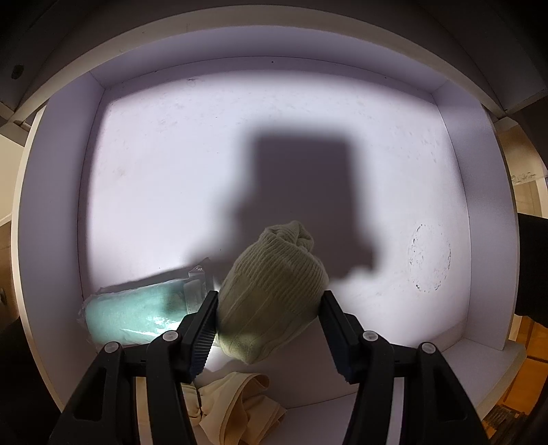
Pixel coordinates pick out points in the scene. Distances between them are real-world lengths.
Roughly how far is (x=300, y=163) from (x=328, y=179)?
0.024 meters

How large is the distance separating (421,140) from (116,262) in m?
0.296

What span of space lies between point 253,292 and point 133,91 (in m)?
0.216

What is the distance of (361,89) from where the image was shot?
0.156 meters

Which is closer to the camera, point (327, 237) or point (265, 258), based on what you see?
point (265, 258)

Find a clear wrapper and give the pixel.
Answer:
[137,315]

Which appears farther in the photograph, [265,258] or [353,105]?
[353,105]

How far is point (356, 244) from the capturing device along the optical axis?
146mm

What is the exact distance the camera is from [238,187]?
14.2 centimetres

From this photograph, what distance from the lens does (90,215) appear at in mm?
130

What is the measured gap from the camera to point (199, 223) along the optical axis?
5.45 inches

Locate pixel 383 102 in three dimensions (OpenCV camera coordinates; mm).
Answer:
(112, -135, 157)

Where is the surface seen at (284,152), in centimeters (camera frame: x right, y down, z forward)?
(1.0, -6.3, 14.6)

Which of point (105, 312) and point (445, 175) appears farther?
point (445, 175)

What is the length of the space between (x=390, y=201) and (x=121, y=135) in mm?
236

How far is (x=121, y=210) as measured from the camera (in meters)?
0.134

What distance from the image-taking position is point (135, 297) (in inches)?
4.62

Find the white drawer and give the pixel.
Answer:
(480, 212)

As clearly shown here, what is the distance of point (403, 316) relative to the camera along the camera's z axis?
14.7 centimetres
